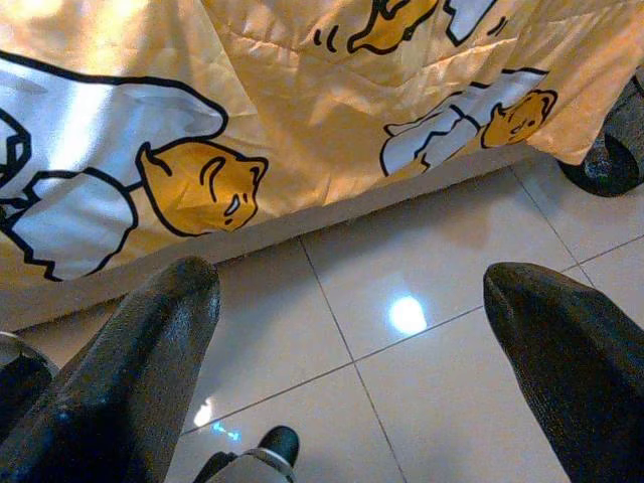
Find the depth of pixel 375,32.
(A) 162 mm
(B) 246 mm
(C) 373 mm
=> C
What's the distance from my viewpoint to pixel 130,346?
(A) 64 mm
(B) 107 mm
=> A
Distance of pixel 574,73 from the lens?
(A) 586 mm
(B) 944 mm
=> A
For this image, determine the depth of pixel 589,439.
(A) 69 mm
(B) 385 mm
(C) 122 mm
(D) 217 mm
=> A
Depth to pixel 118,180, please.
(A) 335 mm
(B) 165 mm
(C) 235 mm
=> A
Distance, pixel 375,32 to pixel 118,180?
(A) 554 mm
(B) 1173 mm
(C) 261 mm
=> C
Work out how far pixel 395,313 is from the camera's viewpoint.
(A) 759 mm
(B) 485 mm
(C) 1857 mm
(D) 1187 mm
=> A
